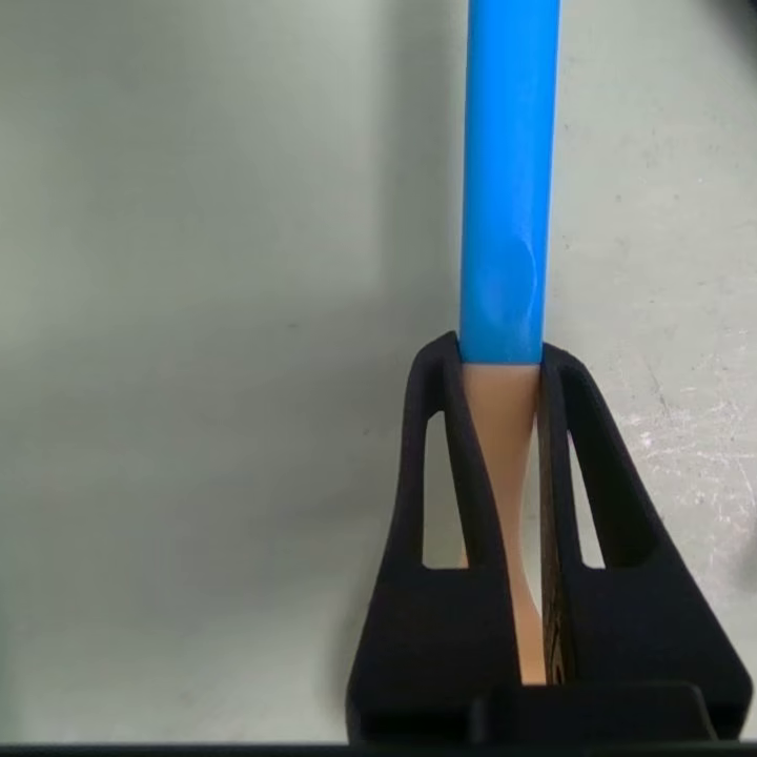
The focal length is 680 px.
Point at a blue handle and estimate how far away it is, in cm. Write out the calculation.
Location: (508, 308)
Edge pixels: (464, 178), (550, 183)
Size in the image = √((550 - 464)² + (183 - 178)²) = 86 px
Physical size ≈ 1.7 cm
Distance = focal length · physical size / size in the image = 680 · 1.7 / 86 = 13.4 cm
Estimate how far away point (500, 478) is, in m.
0.149
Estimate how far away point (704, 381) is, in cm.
14.7
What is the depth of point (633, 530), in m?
0.108
